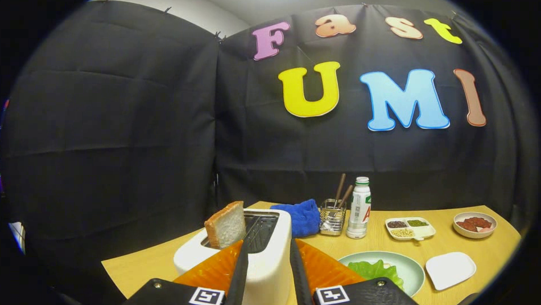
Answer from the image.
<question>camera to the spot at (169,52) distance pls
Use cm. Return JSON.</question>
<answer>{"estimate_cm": 83.7}</answer>
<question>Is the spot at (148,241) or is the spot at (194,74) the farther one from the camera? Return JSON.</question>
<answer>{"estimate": "spot at (194,74)"}</answer>
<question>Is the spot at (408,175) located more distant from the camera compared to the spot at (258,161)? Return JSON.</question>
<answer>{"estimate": false}</answer>
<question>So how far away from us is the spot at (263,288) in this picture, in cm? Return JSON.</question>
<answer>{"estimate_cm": 12.7}</answer>
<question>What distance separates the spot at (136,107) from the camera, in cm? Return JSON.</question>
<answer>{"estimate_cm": 70.0}</answer>
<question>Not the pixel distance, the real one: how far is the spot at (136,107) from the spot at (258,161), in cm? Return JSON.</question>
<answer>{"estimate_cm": 71.7}</answer>
